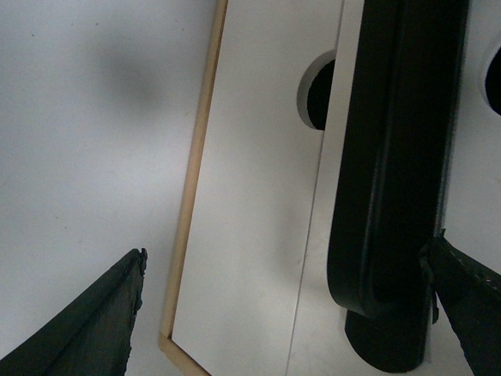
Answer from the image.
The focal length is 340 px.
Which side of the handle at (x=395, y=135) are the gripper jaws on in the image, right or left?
left
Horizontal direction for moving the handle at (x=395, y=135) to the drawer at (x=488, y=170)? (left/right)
right
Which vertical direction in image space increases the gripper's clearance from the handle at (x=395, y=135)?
down
